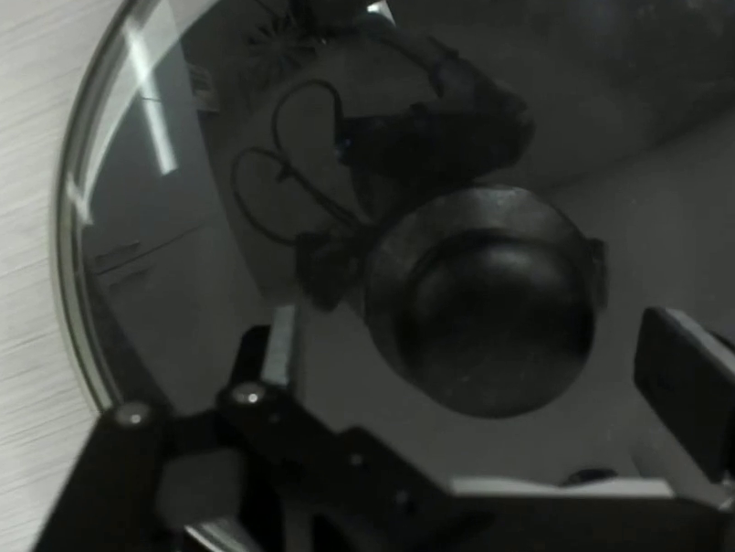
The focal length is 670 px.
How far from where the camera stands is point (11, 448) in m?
0.34

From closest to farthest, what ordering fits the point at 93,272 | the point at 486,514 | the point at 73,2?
the point at 486,514 < the point at 93,272 < the point at 73,2

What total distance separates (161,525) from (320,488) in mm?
31

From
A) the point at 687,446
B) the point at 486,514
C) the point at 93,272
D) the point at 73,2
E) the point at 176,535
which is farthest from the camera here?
the point at 73,2

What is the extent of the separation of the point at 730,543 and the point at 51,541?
0.271ft

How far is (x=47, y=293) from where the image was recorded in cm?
32.9

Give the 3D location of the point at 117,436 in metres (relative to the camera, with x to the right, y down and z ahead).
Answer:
(-0.039, 0.025, 0.104)

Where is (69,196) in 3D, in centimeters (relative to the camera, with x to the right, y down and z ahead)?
(-9.3, -2.5, 20.7)

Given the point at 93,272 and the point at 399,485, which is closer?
the point at 399,485

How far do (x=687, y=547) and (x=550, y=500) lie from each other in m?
0.02

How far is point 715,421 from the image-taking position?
0.440 ft

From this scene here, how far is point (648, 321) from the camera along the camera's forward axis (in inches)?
6.34

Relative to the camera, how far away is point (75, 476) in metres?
0.10

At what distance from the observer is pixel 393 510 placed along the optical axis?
3.37 inches

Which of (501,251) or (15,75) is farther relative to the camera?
(15,75)

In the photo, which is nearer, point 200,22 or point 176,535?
point 176,535

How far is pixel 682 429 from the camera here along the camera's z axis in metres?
0.14

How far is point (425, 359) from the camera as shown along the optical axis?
159mm

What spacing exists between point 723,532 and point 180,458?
79 millimetres

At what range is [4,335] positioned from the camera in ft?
1.09

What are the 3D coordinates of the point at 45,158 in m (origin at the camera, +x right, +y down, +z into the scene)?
(-0.157, -0.057, 0.320)

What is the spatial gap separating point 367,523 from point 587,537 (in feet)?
0.10
